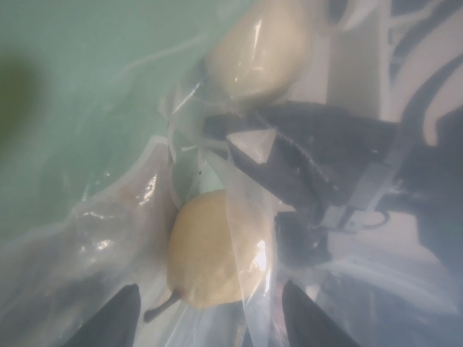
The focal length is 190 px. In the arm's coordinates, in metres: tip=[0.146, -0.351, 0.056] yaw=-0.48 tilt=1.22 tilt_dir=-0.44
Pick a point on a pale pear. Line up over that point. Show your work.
Pale pear: at (206, 249)
Spot straight below the gripper: (136, 263)
Error right in the picture ≈ 0.016 m
Error up in the picture ≈ 0.007 m
Picture right, in the arm's axes = (cos(yaw), sin(yaw)) = (cos(-0.48), sin(-0.48)) = (0.887, -0.462)
Picture up, in the arm's axes = (-sin(yaw), cos(yaw)) = (0.462, 0.887)
Move = error right · picture right + error up · picture up = 0.016 · (0.887, -0.462) + 0.007 · (0.462, 0.887) = (0.017, -0.001) m
Goal = tip + move = (0.146, -0.351) + (0.017, -0.001) = (0.163, -0.352) m
Distance to move = √(0.017² + (-0.001)²) = 0.017 m
Lined up already (within 0.02 m)? 0.017 < 0.02, so yes
